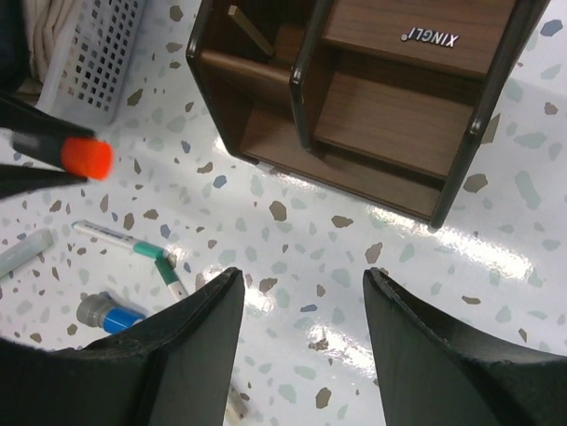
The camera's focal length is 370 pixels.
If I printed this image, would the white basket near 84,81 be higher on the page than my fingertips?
Yes.
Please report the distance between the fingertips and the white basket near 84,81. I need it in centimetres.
33.0 cm.
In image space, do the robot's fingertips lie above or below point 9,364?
Above.
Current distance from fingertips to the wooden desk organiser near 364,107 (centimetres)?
14.1 cm.
